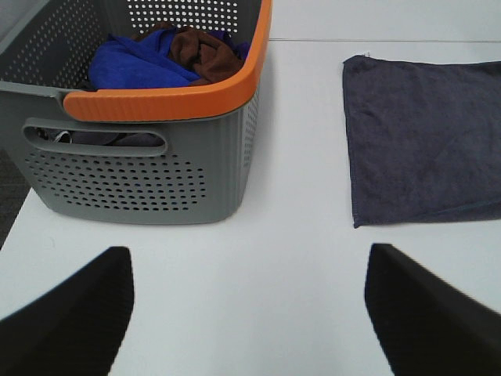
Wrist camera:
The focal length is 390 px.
remaining fingertip advance to the bin at x=186, y=180: 23.8 centimetres
left/right shift for the bin at x=186, y=180: left 5.6 centimetres
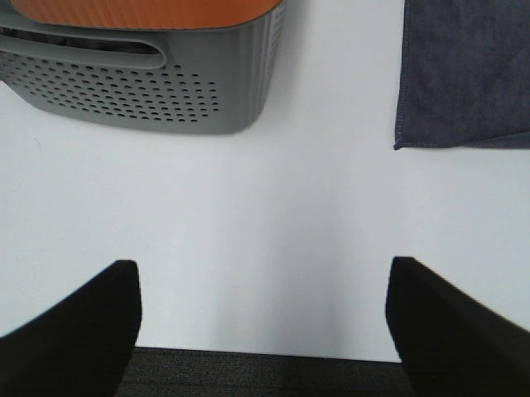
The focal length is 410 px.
remaining fingertip advance to the dark grey towel at x=464, y=94: 30.8 centimetres
left/right shift for the dark grey towel at x=464, y=94: right 20.4 centimetres
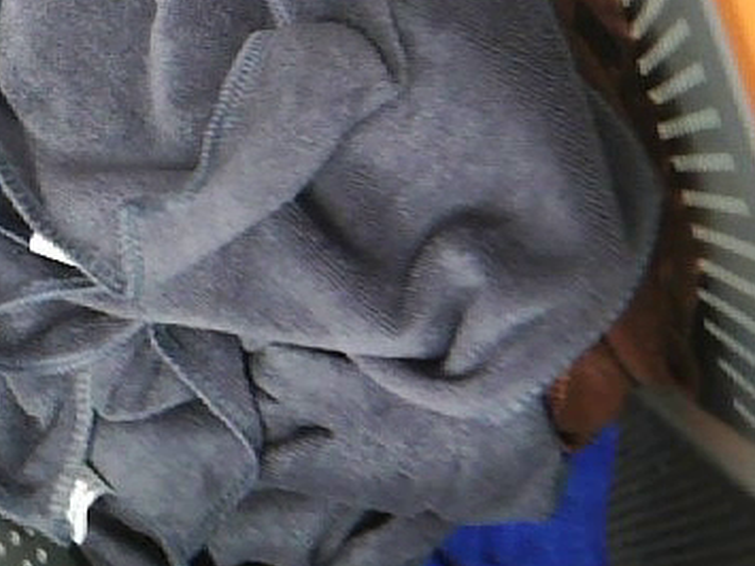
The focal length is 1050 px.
remaining fingertip advance to the dark grey towel at x=279, y=92: 14.7 centimetres
